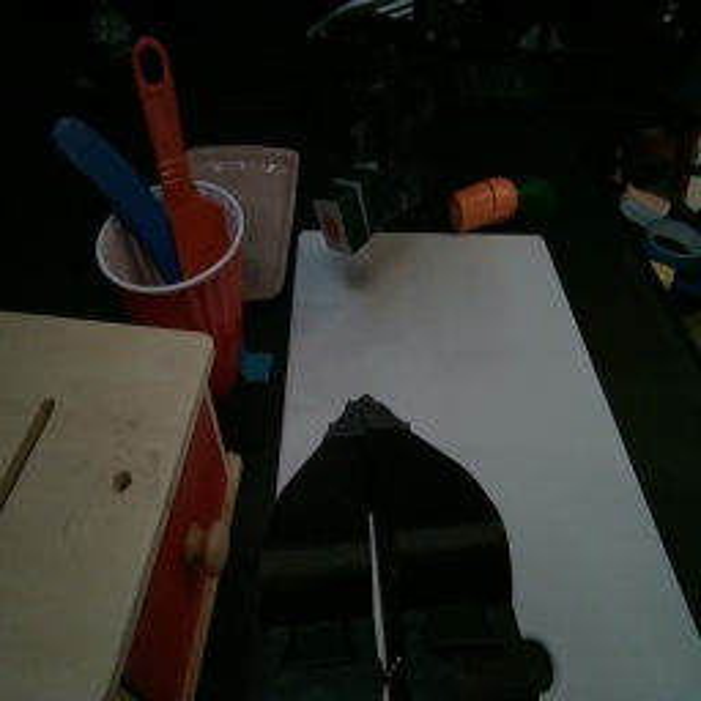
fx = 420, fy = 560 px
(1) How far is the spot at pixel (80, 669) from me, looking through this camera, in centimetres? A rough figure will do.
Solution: It's 15 centimetres away.
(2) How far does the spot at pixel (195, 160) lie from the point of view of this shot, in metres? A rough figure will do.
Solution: 0.51 metres or so.
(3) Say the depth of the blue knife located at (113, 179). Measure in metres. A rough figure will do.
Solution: Close to 0.27 metres.
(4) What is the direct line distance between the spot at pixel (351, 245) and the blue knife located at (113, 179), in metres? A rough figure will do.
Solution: Around 0.17 metres.
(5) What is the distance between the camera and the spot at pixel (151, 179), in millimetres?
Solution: 502 millimetres, roughly.
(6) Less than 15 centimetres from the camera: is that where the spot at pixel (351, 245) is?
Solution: No
